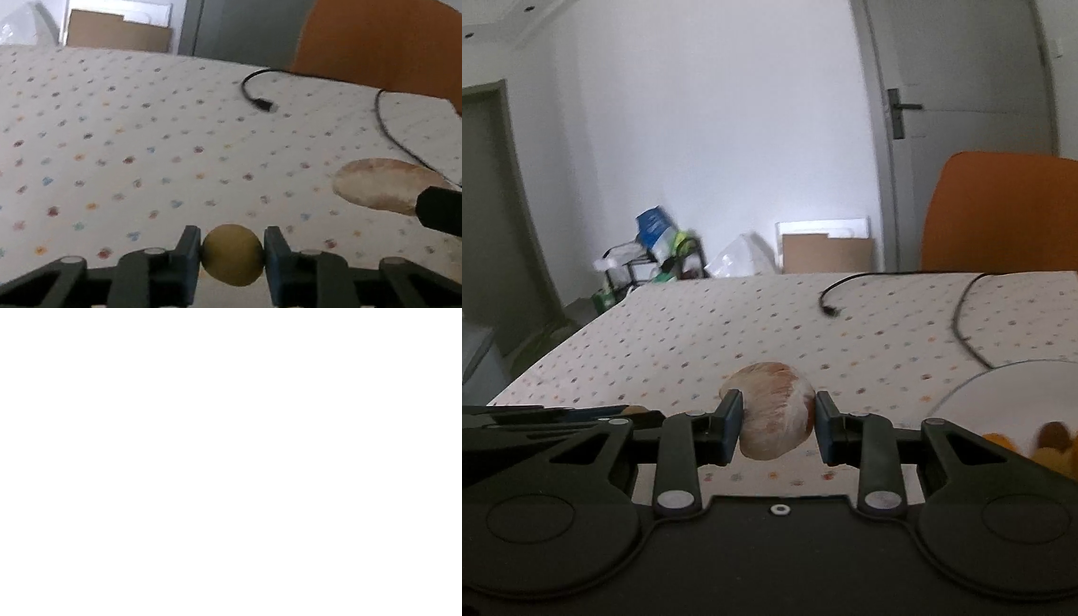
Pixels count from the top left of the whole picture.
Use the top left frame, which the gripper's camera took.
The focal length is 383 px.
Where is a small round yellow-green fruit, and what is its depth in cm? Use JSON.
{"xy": [231, 259], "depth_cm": 13.3}
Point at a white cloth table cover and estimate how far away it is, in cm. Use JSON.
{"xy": [44, 141], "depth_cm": 27.0}
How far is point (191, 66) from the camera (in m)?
0.448
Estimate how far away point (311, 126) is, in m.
0.383
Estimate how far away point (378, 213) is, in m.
0.282
